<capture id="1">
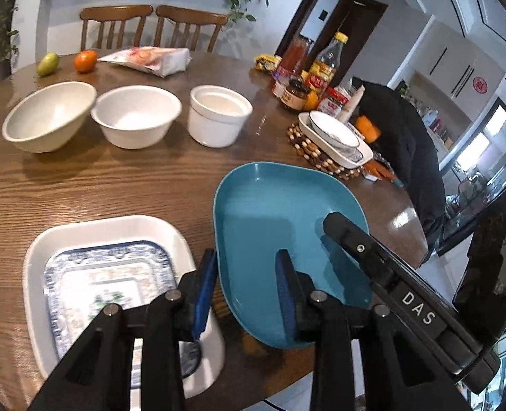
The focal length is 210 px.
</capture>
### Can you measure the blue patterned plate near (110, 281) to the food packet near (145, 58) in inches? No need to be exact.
Around 17in, point to point.

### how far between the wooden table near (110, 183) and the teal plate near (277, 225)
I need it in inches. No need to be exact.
They're about 7in apart.

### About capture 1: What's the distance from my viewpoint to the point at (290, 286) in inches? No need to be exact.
4in or so.

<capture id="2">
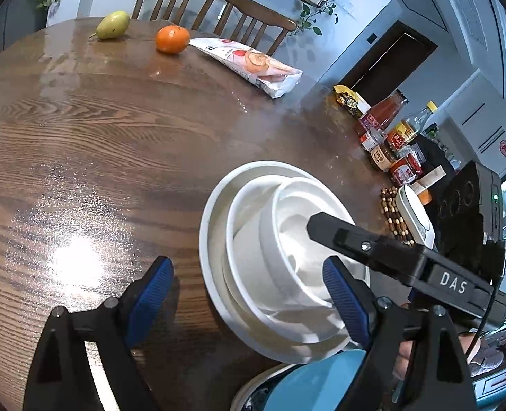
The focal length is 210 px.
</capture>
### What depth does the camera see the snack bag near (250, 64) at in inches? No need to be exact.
The snack bag near (250, 64) sits about 12in away.

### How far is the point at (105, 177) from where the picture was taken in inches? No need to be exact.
Looks like 5in.

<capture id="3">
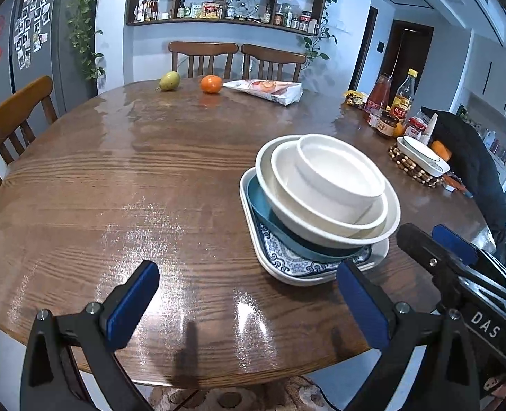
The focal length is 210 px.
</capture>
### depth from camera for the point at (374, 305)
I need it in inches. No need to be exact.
Close to 3in.

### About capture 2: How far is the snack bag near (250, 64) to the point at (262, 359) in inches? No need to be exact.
roughly 15in

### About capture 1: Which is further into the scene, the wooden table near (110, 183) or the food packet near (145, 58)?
The food packet is further.

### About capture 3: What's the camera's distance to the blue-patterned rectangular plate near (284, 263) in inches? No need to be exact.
About 7in.

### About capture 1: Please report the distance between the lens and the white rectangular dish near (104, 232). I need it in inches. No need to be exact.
Estimated at 6in.

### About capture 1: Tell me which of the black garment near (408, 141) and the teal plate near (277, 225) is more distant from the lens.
It's the black garment.

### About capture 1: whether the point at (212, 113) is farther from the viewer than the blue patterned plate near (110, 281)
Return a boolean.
True

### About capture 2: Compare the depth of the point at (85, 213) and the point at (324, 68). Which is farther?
The point at (324, 68) is farther.

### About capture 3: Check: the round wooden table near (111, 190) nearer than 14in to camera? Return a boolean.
True

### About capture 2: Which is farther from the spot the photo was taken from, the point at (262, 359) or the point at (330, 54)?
That's the point at (330, 54).

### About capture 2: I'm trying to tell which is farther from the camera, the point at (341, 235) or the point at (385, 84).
The point at (385, 84) lies farther out.

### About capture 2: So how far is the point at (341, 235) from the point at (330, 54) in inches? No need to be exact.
The distance is about 64in.

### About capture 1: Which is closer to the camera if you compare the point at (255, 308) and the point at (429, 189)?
That's the point at (255, 308).

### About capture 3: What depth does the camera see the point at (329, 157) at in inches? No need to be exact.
It's about 7in away.

